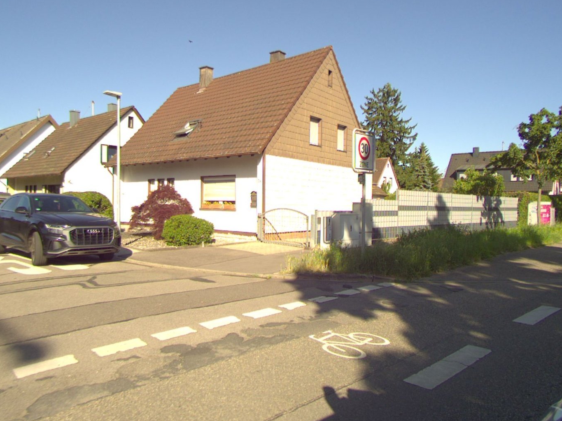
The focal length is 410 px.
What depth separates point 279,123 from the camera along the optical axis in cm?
1483

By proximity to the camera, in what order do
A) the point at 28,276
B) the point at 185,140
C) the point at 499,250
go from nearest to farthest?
the point at 28,276, the point at 499,250, the point at 185,140

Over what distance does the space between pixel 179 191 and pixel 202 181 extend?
1.57m

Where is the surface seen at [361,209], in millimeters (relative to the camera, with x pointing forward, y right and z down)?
(14064, 2661, -32)

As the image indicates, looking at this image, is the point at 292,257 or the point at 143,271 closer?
the point at 143,271

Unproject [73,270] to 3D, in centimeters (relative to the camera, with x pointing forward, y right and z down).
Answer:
(834, -444, 125)

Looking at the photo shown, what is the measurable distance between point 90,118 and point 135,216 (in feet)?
60.7

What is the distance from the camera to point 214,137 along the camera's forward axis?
1645cm

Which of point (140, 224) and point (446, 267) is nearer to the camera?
point (446, 267)

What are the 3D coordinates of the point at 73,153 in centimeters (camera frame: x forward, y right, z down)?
(2436, -1299, -342)

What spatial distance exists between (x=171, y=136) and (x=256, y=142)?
19.8ft

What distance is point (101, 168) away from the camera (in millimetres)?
25170

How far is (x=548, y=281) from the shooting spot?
9.22m

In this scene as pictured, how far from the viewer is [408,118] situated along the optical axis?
250 feet

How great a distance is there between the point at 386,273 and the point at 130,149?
609 inches

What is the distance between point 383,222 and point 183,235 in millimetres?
7383

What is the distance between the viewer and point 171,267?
30.5 feet

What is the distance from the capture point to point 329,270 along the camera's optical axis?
9.06 meters

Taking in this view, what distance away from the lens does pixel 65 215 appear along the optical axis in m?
9.08

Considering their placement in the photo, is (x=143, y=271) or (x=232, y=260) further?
(x=232, y=260)

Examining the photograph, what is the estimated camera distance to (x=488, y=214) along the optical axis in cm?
2347

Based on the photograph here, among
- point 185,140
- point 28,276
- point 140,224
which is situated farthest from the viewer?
point 185,140

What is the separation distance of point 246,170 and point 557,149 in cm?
1417
